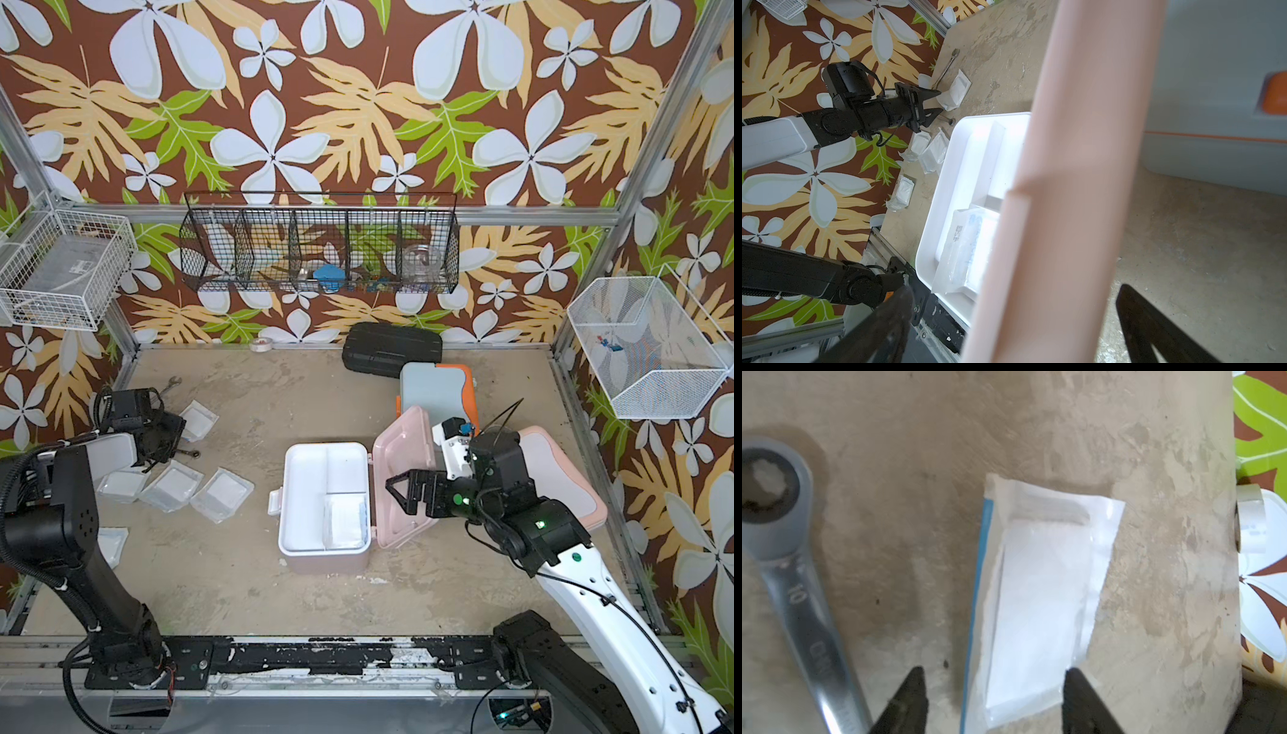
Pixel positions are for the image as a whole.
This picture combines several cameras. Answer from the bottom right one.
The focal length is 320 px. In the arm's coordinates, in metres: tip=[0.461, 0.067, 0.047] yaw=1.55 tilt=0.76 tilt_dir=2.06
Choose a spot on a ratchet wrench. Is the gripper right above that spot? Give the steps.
Ratchet wrench: pixel (772, 531)
Going straight down, the gripper lands at: (944, 645)
Gap right in the picture ≈ -0.049 m
Gap up in the picture ≈ 0.047 m
Picture right, in the arm's axes = (cos(yaw), sin(yaw)) = (cos(1.55), sin(1.55)) = (0.021, 1.000)
Picture up, in the arm's axes = (-sin(yaw), cos(yaw)) = (-1.000, 0.021)
Move = gap right * picture right + gap up * picture up = -0.049 * (0.021, 1.000) + 0.047 * (-1.000, 0.021) = (-0.048, -0.048) m
Goal = tip + move = (0.461, 0.067) + (-0.048, -0.048) = (0.413, 0.019) m
Length of the move = sqrt((-0.048)^2 + (-0.048)^2) = 0.068 m
Lined up (within 0.02 m)? 0.068 >= 0.02, so no
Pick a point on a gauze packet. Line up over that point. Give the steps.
Gauze packet: pixel (1040, 590)
Going straight down, the gripper lands at: (944, 645)
Gap right in the picture ≈ 0.045 m
Gap up in the picture ≈ 0.010 m
Picture right, in the arm's axes = (cos(yaw), sin(yaw)) = (cos(1.55), sin(1.55)) = (0.021, 1.000)
Picture up, in the arm's axes = (-sin(yaw), cos(yaw)) = (-1.000, 0.021)
Move = gap right * picture right + gap up * picture up = 0.045 * (0.021, 1.000) + 0.010 * (-1.000, 0.021) = (-0.009, 0.045) m
Goal = tip + move = (0.461, 0.067) + (-0.009, 0.045) = (0.452, 0.112) m
Length of the move = sqrt((-0.009)^2 + 0.045^2) = 0.046 m
Lined up already (within 0.02 m)? 0.046 >= 0.02, so no
